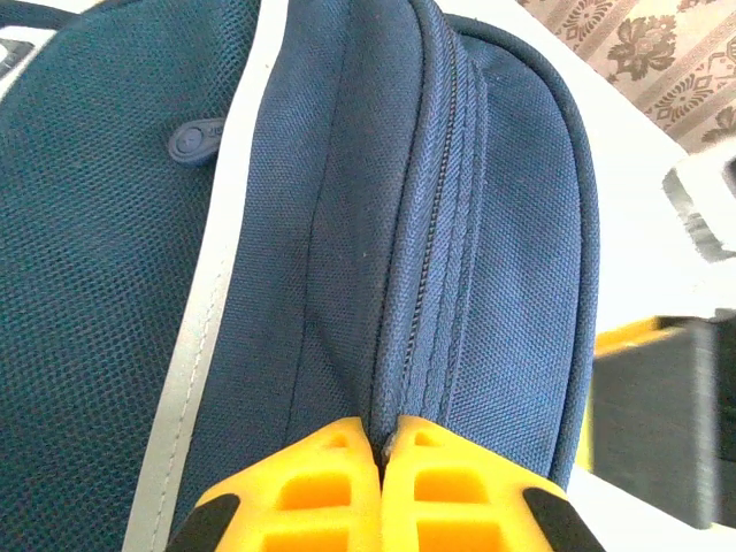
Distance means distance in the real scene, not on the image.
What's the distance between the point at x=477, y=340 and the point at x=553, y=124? 2.4 inches.
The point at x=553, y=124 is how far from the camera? 4.5 inches.
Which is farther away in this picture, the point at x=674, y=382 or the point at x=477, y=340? The point at x=674, y=382.
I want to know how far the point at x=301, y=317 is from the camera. 4.6 inches.
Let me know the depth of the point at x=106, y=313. 5.1 inches.
